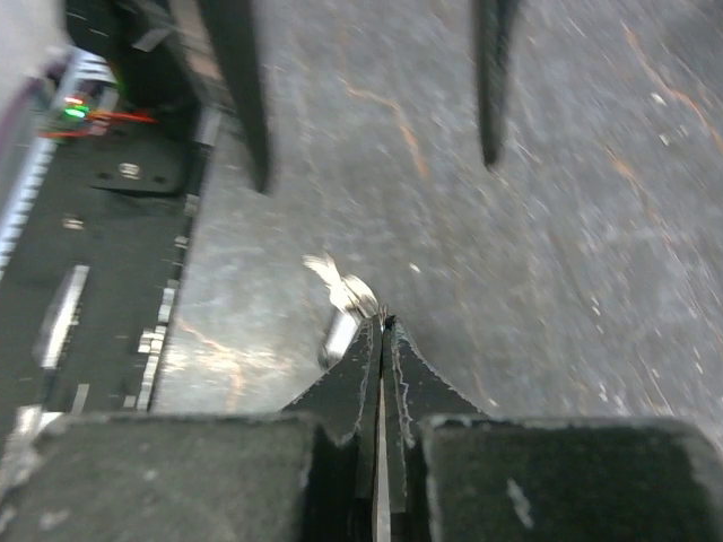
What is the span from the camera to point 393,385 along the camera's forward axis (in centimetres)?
9.2

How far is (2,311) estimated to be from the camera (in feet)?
1.065

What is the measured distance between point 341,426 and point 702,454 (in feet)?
0.163

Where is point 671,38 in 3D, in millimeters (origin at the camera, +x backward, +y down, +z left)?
(-459, -228, -305)

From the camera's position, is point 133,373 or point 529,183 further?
point 529,183

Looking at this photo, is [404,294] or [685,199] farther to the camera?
[685,199]

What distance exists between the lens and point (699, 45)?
45.6 cm

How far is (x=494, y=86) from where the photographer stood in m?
0.130

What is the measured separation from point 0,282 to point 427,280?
285 millimetres

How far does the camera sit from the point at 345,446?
4.0 centimetres

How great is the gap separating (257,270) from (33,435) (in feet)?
0.530

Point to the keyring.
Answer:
(342, 285)

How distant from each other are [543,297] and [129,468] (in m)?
0.341

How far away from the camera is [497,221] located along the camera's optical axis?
0.366m

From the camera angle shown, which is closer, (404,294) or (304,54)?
(404,294)

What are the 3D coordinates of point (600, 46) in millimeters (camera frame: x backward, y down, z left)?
(-452, -214, -228)

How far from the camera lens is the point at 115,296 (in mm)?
332

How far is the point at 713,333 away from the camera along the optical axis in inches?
13.02
